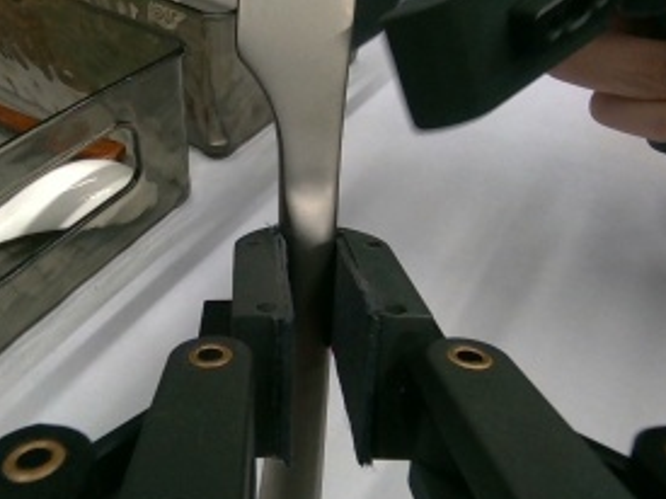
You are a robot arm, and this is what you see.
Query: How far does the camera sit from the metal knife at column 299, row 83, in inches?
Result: approximately 3.7 in
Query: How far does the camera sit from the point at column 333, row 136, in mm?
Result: approximately 97 mm
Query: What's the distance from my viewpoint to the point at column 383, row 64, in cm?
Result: approximately 35.1 cm
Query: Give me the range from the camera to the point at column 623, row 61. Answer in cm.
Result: approximately 17.3 cm
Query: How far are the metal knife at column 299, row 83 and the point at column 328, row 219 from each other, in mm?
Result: approximately 25 mm
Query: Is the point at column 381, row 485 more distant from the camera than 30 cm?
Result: no
